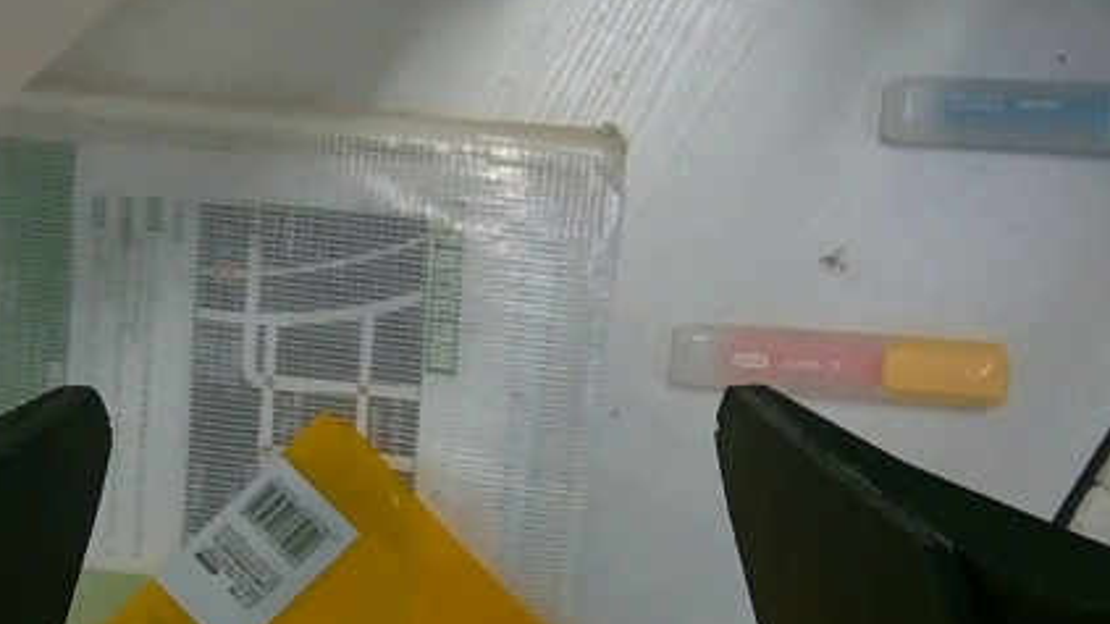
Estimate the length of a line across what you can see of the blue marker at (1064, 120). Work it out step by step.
Physical span ≈ 2.6 cm
Endpoints: (1064, 156), (1066, 82)
Apparent span = sqrt((1066 - 1064)^2 + (156 - 82)^2) = 74 px
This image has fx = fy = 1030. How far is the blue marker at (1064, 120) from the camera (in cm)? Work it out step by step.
Depth = focal length * physical span / apparent span = 1030 * 2.6 / 74 = 36.2 cm
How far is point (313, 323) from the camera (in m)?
0.39
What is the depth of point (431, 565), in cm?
38.5
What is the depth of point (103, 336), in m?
0.40
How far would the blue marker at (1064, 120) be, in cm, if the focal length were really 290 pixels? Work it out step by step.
Depth = focal length * physical span / apparent span = 290 * 2.6 / 74 = 10.2 cm
